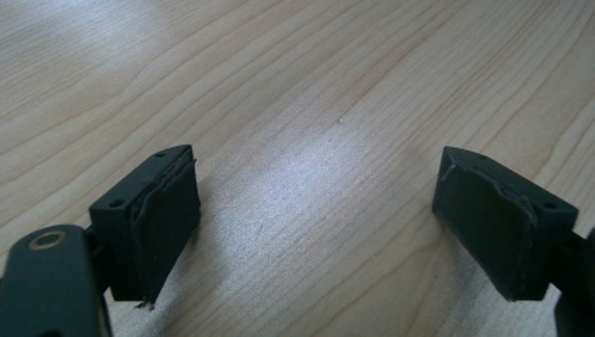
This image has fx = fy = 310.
Of pixel 490,274 and pixel 366,285, which sits deeper in the scene?
A. pixel 366,285
B. pixel 490,274
A. pixel 366,285
Of pixel 24,17 and pixel 357,312, which sits deeper in the scene?
A. pixel 24,17
B. pixel 357,312
A. pixel 24,17
Of pixel 528,77 and pixel 375,232, which sits deeper in the scene?
A. pixel 528,77
B. pixel 375,232
A. pixel 528,77
what depth is pixel 149,150 at
A. 4.4 inches
B. 2.0 inches
A. 4.4 inches
